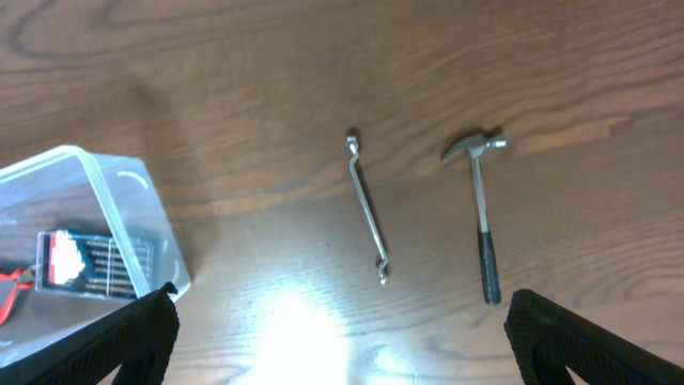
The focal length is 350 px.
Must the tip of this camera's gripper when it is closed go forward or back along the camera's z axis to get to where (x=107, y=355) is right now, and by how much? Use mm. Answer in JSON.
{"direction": "back", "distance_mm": 27}

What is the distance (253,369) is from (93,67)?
1.296ft

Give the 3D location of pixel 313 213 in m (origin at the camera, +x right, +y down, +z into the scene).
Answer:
(-0.028, 0.025, 0.386)

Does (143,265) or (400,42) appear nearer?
(400,42)

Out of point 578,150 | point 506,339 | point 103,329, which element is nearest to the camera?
point 103,329

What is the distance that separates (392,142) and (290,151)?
11.2cm

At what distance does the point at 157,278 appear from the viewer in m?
0.406

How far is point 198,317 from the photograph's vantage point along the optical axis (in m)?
0.409

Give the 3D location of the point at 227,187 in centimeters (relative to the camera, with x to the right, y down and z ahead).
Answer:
(-12.6, -0.4, 39.2)

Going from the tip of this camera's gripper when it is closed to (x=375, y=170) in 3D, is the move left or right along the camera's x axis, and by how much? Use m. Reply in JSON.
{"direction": "right", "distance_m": 0.040}

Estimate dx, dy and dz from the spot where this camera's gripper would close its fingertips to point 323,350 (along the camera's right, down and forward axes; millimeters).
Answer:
(-18, 149, 306)

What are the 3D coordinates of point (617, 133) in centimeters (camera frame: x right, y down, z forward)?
(28.7, -6.0, 35.4)

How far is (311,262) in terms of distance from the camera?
392mm

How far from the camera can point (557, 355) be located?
0.247 feet

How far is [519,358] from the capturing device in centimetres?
8.9

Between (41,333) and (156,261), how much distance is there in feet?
0.598

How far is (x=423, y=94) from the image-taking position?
0.366 meters

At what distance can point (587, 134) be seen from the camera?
0.357 meters

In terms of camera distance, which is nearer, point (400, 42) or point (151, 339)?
point (151, 339)

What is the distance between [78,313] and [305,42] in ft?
1.383

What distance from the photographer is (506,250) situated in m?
0.374

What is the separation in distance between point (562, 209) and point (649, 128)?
11.6cm

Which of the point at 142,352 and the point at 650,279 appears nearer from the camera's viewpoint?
the point at 142,352

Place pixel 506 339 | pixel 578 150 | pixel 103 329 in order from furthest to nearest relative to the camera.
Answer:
pixel 506 339
pixel 578 150
pixel 103 329

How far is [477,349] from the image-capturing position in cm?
38.6

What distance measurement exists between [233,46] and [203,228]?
206 mm

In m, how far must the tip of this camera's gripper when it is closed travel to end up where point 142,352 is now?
0.048
